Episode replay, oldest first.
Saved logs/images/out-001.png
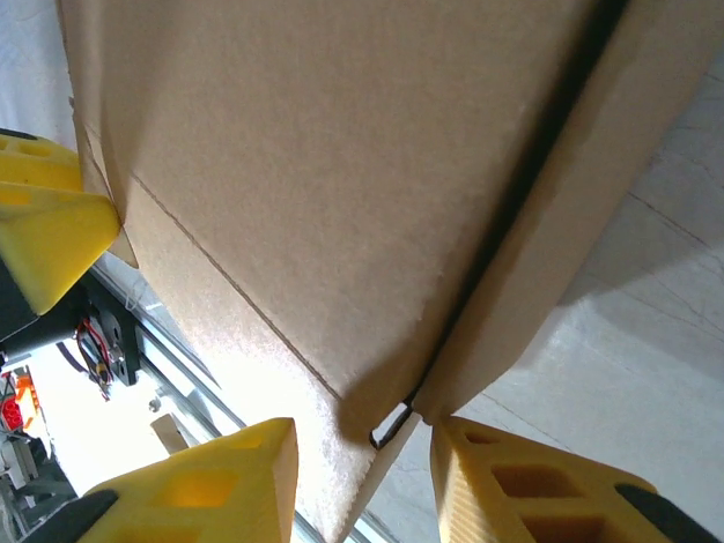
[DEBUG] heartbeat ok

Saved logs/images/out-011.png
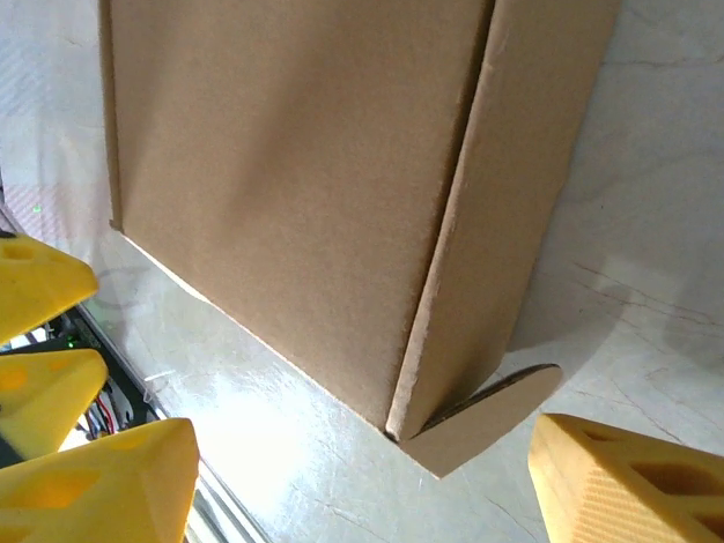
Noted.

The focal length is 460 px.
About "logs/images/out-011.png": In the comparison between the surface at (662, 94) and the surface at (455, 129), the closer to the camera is the surface at (455, 129).
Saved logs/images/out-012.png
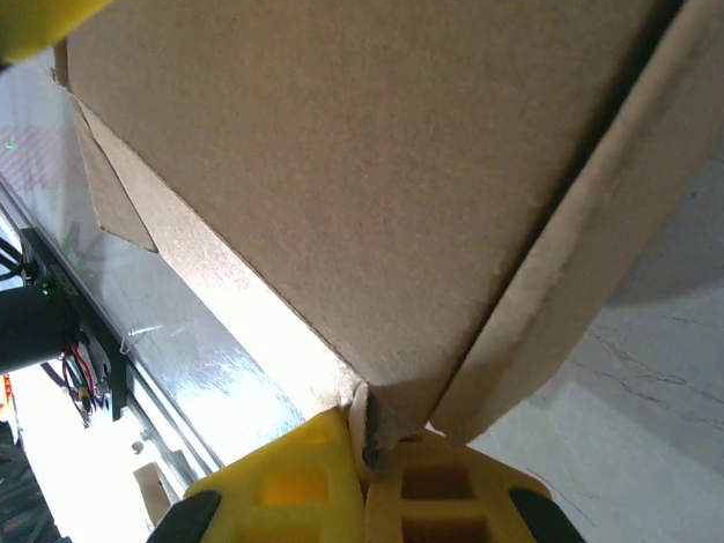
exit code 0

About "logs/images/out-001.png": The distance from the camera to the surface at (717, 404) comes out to 10cm.
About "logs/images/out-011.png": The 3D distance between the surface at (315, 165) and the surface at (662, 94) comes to 8cm.
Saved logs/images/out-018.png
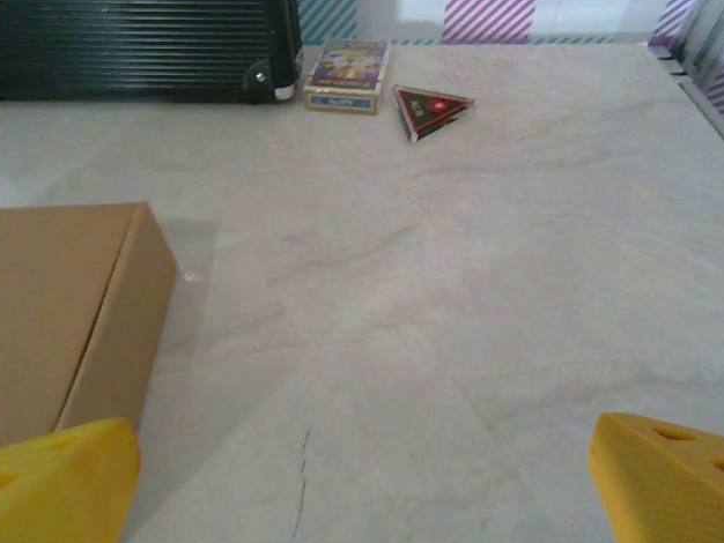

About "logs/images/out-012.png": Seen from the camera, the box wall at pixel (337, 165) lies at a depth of 6cm.
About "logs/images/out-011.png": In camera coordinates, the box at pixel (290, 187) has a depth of 10cm.
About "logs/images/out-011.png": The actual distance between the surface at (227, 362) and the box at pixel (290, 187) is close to 17cm.
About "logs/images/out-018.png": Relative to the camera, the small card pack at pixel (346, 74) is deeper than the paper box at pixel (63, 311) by 18cm.
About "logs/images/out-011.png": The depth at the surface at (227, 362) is 25cm.
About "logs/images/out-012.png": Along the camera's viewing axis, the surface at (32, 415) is 64cm out.
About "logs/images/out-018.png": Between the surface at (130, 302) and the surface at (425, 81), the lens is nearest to the surface at (130, 302).
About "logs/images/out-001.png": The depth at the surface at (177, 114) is 10cm.
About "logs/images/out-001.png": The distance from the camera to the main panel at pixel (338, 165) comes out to 7cm.
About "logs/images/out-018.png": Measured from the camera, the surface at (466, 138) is 34cm away.
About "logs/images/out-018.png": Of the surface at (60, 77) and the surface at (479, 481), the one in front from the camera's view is the surface at (479, 481).
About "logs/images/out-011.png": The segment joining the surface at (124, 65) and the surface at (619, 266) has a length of 16cm.
